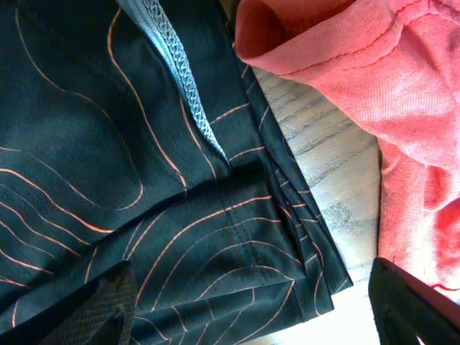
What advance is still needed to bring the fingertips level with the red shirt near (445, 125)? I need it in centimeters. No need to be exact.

4cm

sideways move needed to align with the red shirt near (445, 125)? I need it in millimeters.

70mm to the right

